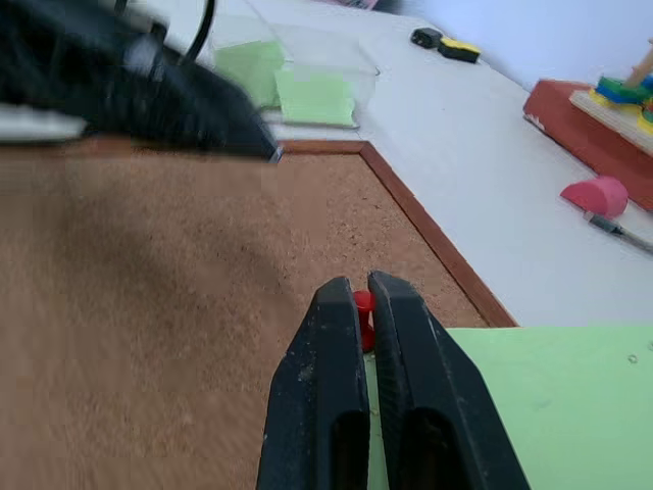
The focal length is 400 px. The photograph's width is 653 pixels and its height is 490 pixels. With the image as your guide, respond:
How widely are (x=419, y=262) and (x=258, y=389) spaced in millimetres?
129

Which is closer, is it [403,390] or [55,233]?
[403,390]

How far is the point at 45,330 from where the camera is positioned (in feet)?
0.513

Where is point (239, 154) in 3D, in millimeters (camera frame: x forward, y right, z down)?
(110, -23, -25)

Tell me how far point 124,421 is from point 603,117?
51.8 centimetres

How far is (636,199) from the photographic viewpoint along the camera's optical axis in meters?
0.423

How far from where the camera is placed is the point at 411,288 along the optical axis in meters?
0.086

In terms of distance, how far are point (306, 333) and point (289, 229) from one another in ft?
0.534

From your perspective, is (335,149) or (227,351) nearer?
(227,351)

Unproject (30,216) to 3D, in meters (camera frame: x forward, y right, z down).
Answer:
(0.194, -0.143, -0.015)

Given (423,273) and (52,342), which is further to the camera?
(423,273)

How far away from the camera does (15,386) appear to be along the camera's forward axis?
14.0 cm

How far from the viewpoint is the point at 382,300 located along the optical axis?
3.25 inches

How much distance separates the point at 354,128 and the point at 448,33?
0.540 metres

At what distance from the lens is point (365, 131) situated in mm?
379

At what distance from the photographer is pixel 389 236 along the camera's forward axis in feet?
0.840

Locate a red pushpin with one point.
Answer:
(361, 307)

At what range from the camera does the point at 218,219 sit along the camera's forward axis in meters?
0.227
